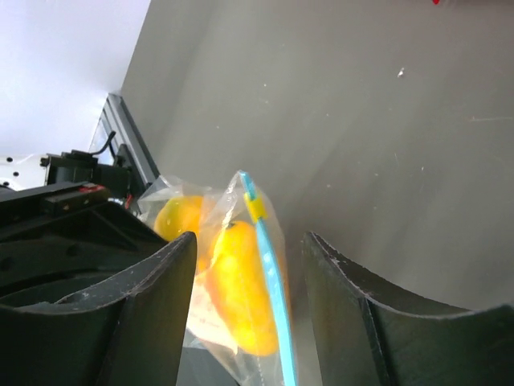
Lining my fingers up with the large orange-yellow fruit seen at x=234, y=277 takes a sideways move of one centimetre left.
